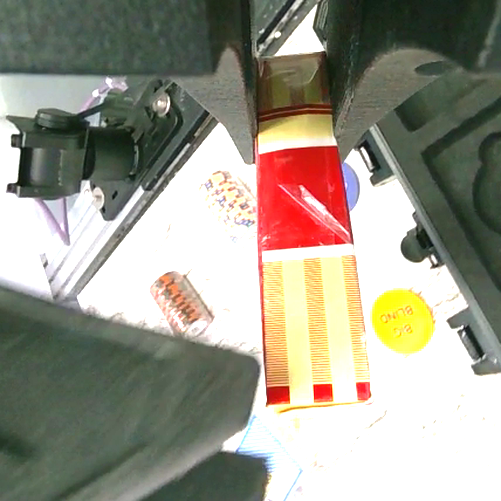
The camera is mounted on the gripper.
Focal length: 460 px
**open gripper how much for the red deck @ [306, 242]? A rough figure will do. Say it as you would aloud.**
Two centimetres.

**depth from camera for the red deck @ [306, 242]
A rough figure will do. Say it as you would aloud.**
Ten centimetres.

